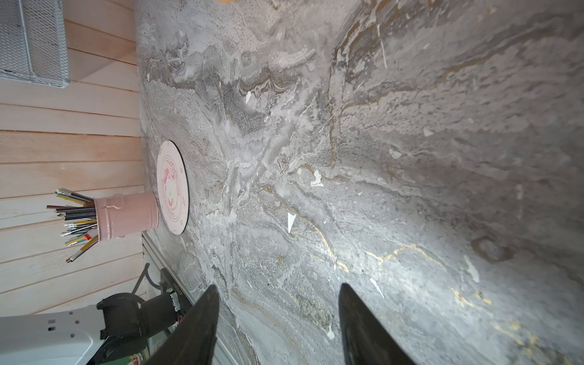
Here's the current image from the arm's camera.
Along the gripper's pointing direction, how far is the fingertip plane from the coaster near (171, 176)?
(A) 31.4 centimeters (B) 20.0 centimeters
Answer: (A)
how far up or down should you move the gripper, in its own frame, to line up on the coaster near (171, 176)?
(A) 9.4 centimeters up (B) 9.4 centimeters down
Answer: (B)
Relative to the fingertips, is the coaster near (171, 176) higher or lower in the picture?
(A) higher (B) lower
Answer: (A)
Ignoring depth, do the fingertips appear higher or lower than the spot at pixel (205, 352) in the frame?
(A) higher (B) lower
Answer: (A)
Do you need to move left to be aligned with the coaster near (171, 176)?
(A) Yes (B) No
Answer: (A)
